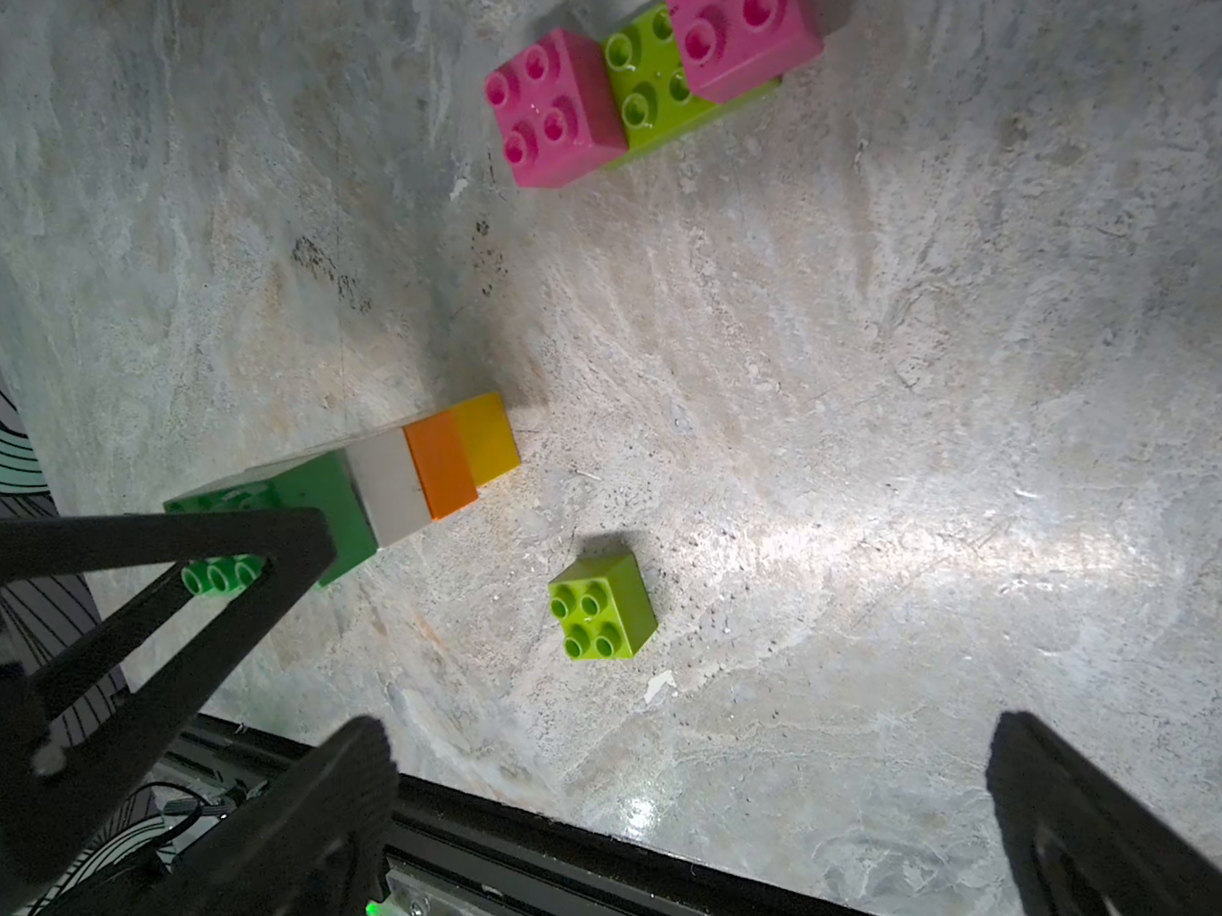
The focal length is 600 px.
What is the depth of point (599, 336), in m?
0.223
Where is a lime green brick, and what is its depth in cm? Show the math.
Pixel: (603, 607)
Edge pixels: (560, 623), (647, 595)
Apparent size = √((647 - 560)² + (623 - 595)²) = 91 px
Real size ≈ 3.6 cm
Depth = focal length · real size / apparent size = 600 · 3.6 / 91 = 23.7 cm
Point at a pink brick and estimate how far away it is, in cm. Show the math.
Pixel: (549, 91)
Edge pixels: (500, 126), (611, 90)
Apparent size = √((611 - 500)² + (126 - 90)²) = 117 px
Real size ≈ 3.6 cm
Depth = focal length · real size / apparent size = 600 · 3.6 / 117 = 18.5 cm
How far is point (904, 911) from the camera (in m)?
0.224
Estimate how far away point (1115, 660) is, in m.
0.169
